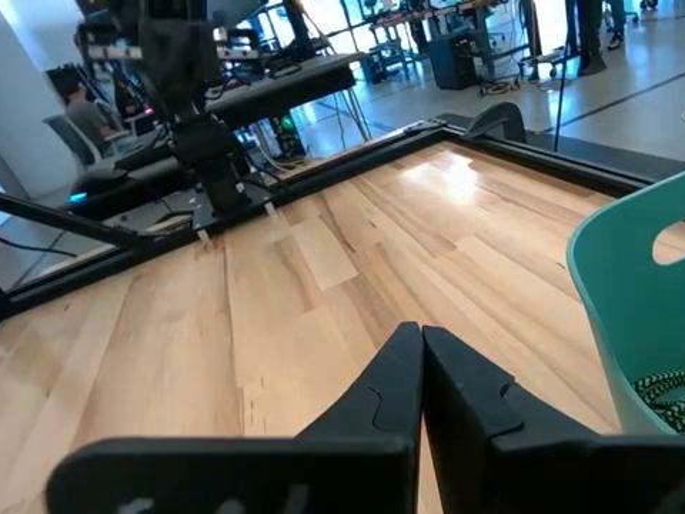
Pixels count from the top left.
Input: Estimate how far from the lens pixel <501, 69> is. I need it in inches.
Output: 190.3
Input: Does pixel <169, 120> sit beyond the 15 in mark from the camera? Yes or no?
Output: Yes
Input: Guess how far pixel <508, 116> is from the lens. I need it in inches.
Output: 26.4
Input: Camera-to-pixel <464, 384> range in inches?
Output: 2.9
